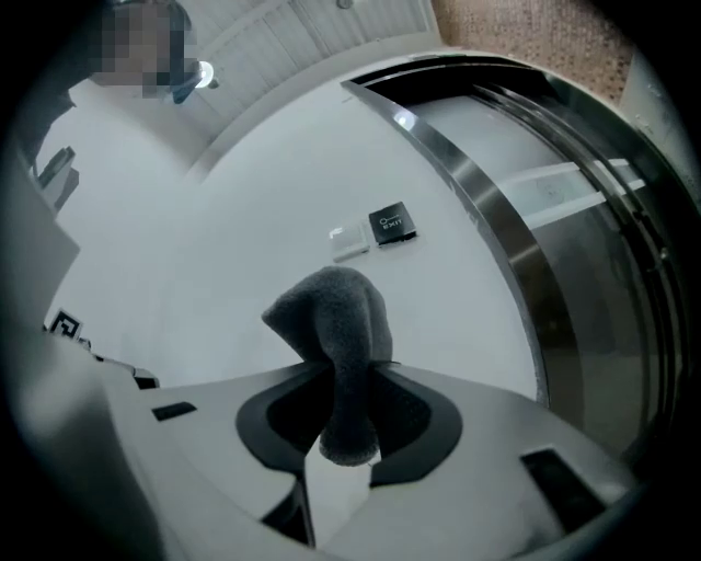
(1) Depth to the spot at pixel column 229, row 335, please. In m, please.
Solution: 0.423
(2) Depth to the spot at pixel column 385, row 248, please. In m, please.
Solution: 0.328
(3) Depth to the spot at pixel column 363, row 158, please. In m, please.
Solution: 0.462
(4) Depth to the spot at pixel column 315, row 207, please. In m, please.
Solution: 0.454
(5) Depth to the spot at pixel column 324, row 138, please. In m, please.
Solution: 0.628
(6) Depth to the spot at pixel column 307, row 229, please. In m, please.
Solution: 0.435
